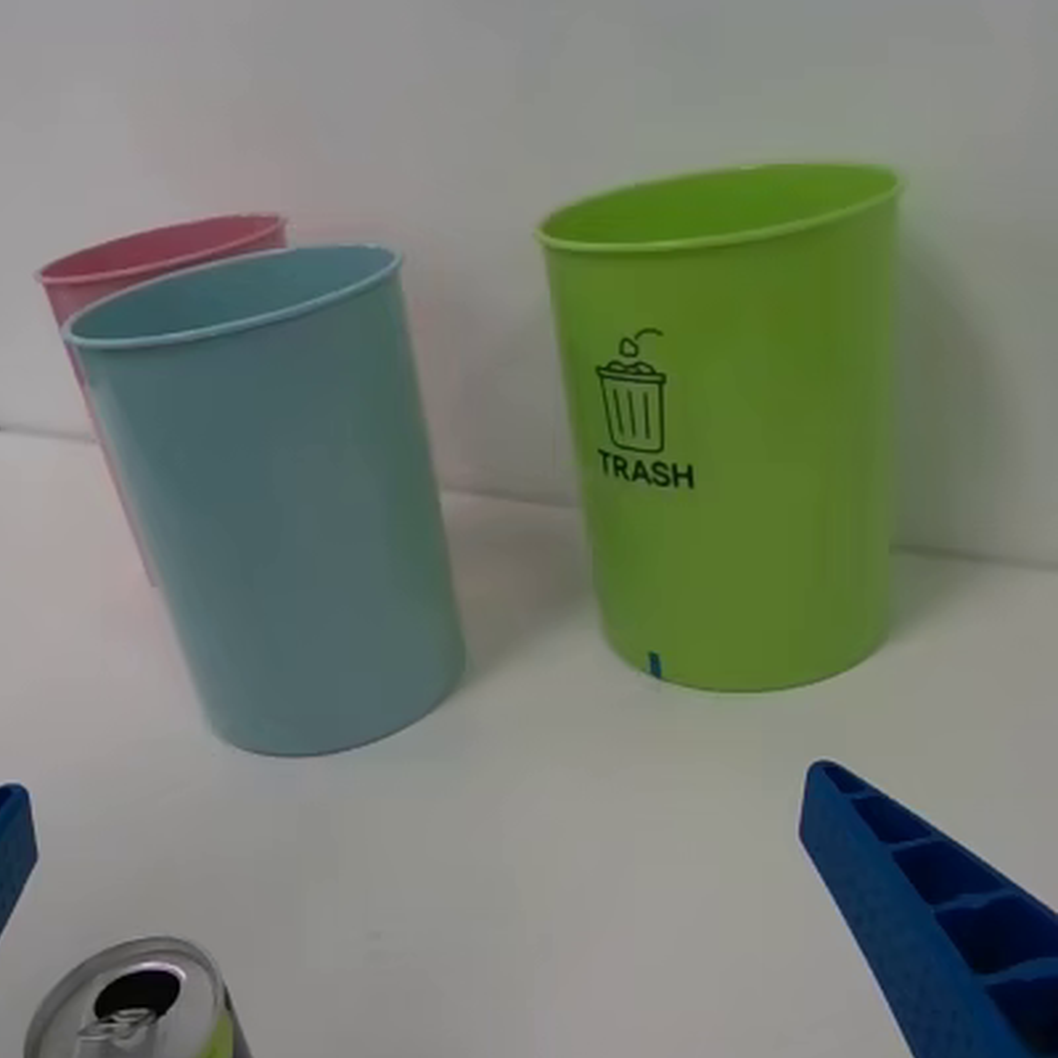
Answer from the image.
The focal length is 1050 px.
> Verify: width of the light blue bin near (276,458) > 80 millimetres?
yep
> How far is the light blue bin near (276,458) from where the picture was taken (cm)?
approx. 45.2 centimetres
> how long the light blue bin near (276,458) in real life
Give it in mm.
approx. 265 millimetres
